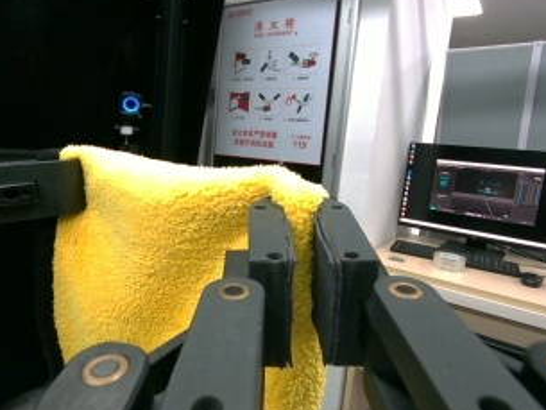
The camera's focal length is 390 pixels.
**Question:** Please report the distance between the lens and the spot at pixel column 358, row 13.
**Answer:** Close to 130.6cm.

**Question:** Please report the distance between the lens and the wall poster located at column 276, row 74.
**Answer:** Close to 148.3cm.

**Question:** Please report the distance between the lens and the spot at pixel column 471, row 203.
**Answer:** Close to 154.3cm.

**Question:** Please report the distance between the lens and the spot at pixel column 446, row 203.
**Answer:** Close to 159.7cm.

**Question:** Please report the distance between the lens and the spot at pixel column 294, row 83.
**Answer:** Close to 144.5cm.

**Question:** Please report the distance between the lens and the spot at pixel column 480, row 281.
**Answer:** Close to 125.4cm.

